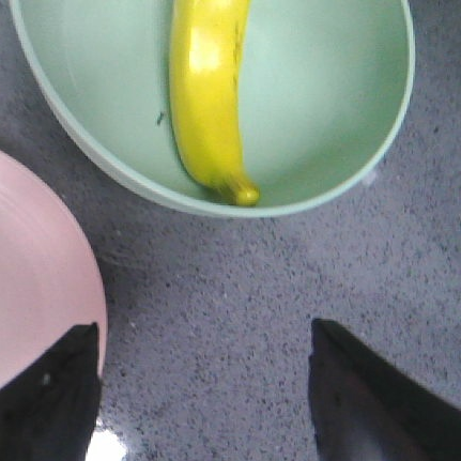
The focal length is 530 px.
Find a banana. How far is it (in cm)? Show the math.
Location: (208, 27)
Endpoints: (170, 105), (237, 101)
Size in pixels = sqrt((237 - 170)^2 + (105 - 101)^2) = 67 px
Physical size ≈ 3.7 cm
Distance from the camera = focal length * physical size / size in pixels = 530 * 3.7 / 67 = 29.3 cm
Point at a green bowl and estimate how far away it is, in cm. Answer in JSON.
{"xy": [326, 75], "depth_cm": 31.0}
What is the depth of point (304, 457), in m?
0.32
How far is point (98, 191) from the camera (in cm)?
30.0
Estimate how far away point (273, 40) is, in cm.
32.7
